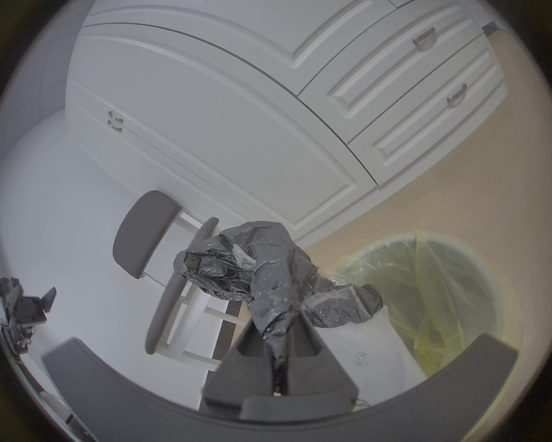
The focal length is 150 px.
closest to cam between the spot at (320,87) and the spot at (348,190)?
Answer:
Between the spot at (320,87) and the spot at (348,190), the one more in the foreground is the spot at (320,87).
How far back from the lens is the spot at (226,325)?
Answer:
The spot at (226,325) lies at roughly 79.1 cm from the camera.
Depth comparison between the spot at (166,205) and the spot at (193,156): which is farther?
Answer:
Between the spot at (166,205) and the spot at (193,156), the object deeper in the scene is the spot at (166,205).
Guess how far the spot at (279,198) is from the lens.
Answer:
The camera is separated from the spot at (279,198) by 53.1 cm.
